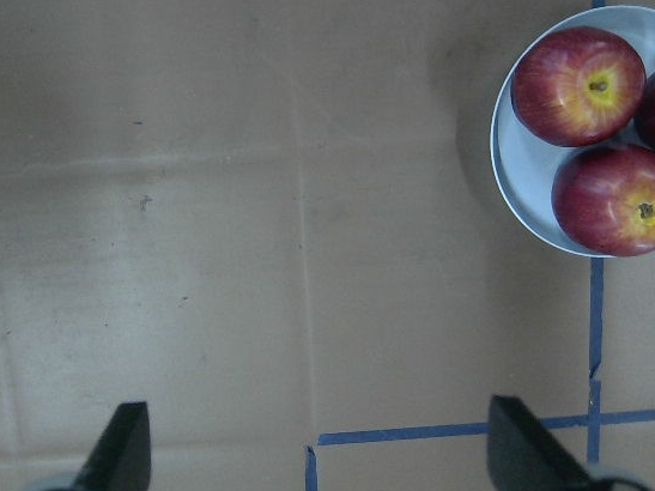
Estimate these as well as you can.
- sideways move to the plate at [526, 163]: Right by 17.8 centimeters
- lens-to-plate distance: 42.1 centimeters
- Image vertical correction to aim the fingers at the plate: Up
